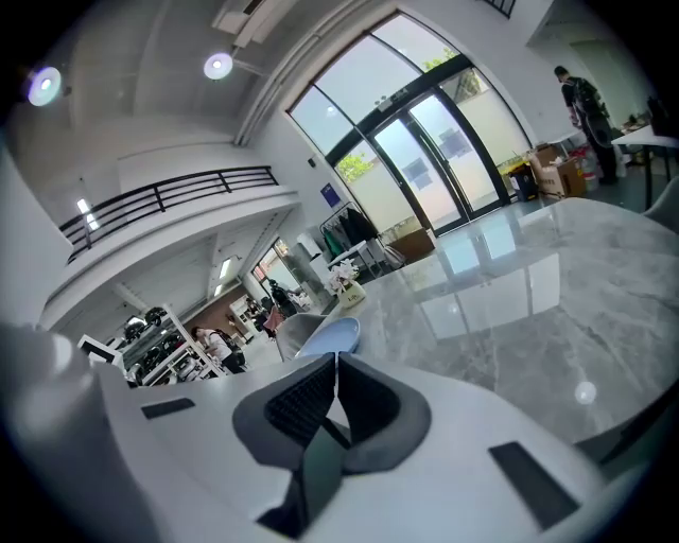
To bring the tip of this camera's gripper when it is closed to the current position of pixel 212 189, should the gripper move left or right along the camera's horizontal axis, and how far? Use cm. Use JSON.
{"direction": "left", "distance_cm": 228.8}

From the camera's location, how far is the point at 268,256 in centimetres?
545.6

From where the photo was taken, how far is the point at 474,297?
0.994ft

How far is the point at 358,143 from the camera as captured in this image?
2695mm

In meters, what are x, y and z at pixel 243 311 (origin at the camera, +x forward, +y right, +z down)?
(5.279, -3.486, 1.325)

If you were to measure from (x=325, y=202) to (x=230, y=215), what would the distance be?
1.905m

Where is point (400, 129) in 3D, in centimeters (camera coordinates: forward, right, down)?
(224.5, 112.3, -266.5)

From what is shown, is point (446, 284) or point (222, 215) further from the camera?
point (222, 215)

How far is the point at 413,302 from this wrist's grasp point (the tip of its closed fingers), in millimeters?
416

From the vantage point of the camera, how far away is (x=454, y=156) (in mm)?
2037

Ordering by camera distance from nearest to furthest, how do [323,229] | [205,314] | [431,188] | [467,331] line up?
[467,331] < [431,188] < [323,229] < [205,314]

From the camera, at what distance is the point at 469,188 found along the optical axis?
2.164 m

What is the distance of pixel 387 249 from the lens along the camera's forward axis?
2812 mm

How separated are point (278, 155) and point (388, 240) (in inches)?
128.94

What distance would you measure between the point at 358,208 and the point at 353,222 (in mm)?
372

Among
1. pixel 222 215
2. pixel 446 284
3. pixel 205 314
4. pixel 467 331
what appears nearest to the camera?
pixel 467 331

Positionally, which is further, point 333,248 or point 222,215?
point 333,248

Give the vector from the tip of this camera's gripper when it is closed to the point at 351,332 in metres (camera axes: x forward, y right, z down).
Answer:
(0.414, 0.049, 0.140)

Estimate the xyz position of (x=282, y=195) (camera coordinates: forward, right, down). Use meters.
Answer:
(3.255, -1.257, -1.767)

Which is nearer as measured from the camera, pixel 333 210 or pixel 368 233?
pixel 368 233

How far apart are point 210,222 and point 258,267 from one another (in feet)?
12.025

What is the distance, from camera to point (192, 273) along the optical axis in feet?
10.394

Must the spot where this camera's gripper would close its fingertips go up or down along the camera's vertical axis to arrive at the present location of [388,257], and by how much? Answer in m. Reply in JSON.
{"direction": "up", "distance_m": 0.369}

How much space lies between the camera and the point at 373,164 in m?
2.790

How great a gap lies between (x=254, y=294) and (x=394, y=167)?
19.128 feet

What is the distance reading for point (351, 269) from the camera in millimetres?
691

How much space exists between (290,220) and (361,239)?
2.102 meters
